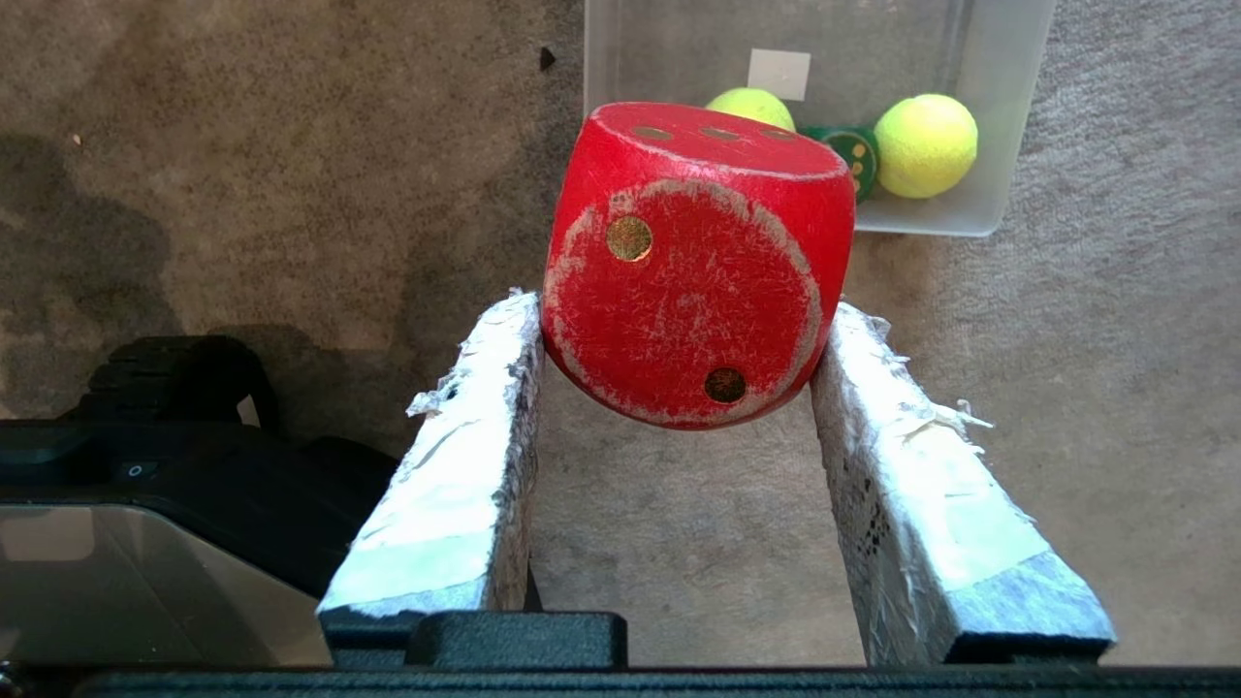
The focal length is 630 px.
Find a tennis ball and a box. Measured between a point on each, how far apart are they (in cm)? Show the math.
Tennis ball: at (924, 129), depth ≈ 38.7 cm
Box: at (894, 49), depth ≈ 41.9 cm
Offset across the image ≈ 6.6 cm
Depth offset = 41.9 − 38.7 = 3.2 cm
Straight-line distance = √(offset across the image² + depth offset²) = √(6.6² + 3.2²) = 7.3 cm
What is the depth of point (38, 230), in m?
0.480
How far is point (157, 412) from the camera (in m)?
0.398
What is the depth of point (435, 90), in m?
0.439
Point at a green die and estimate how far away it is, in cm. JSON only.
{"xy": [850, 139], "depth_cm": 39.3}
